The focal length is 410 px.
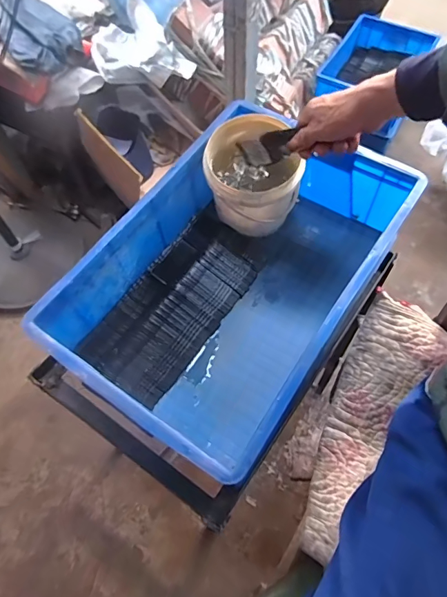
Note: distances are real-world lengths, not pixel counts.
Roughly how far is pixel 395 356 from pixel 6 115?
164.9 centimetres

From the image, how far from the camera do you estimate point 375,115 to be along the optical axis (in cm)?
47.2

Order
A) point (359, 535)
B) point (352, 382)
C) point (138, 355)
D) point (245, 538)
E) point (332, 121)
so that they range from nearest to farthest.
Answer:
point (359, 535), point (332, 121), point (352, 382), point (138, 355), point (245, 538)

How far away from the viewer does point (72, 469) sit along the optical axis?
1.23 m

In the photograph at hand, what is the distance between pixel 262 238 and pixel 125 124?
99.3 centimetres

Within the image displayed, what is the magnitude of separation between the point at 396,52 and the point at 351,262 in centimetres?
167.3

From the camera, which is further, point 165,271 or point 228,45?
point 228,45

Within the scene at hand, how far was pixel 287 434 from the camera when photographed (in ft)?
4.10

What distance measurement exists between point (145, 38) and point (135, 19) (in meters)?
0.08

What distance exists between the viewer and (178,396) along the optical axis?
0.65 meters

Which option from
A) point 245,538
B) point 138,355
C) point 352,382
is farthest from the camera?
point 245,538

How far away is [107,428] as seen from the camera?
61.9cm

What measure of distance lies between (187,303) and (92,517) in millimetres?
796

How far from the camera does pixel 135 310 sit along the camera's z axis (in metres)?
0.69

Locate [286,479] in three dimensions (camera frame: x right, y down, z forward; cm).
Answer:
(18.2, 52.3, 119.4)

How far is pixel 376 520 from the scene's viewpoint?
309 millimetres

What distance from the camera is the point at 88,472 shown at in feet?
3.97

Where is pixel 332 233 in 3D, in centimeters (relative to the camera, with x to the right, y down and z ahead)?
(20.2, -12.1, 76.8)

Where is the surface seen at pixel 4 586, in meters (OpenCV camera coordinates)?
(-0.587, 0.769, 1.107)

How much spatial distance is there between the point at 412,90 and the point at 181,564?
1178 mm

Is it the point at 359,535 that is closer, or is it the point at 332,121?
the point at 359,535

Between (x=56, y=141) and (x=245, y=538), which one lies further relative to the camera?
(x=56, y=141)

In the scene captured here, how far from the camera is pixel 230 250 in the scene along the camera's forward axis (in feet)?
2.43
